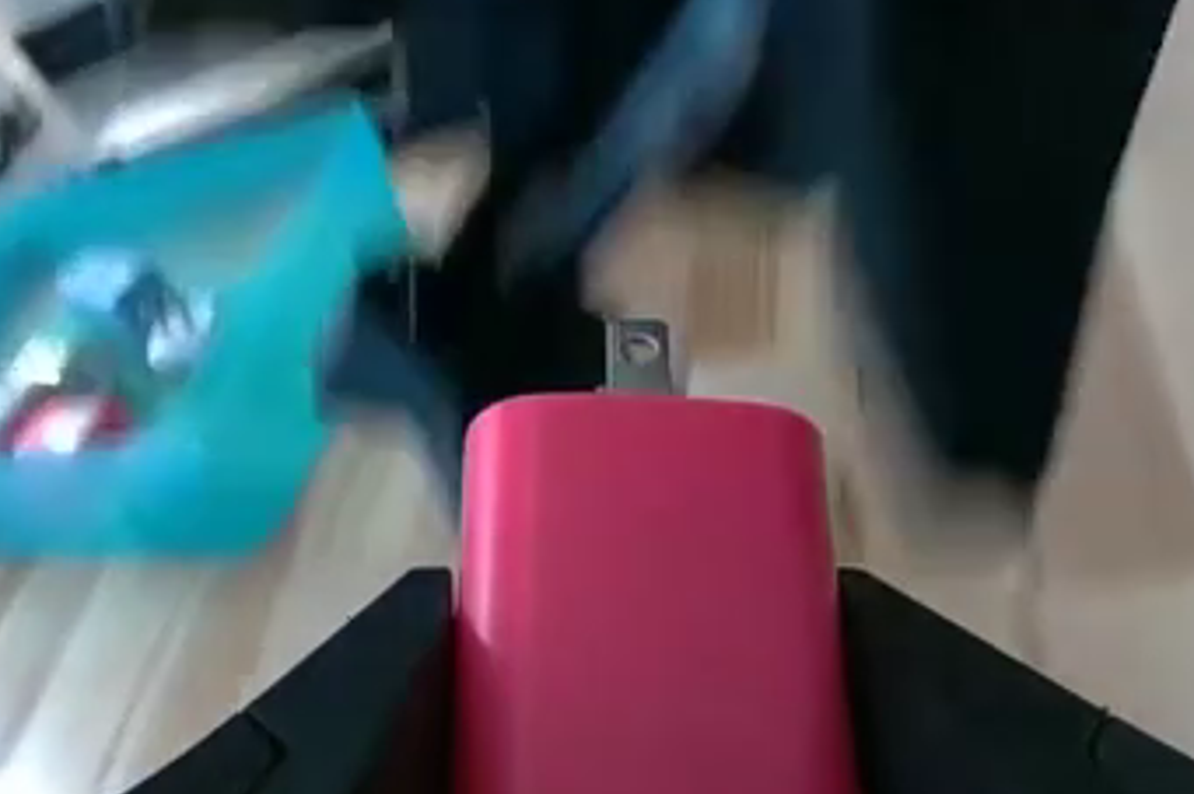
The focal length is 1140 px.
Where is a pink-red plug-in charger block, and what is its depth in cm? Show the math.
Position in the image: (653, 729)
Opposite edges: (460, 649), (842, 662)
Size in pixels = sqrt((842 - 460)**2 + (662 - 649)**2) = 382 px
Actual size ~ 3.0 cm
Depth = focal length * actual size / size in pixels = 1140 * 3.0 / 382 = 9.0 cm
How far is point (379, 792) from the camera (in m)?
0.074
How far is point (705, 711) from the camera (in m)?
0.085
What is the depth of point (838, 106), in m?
0.098
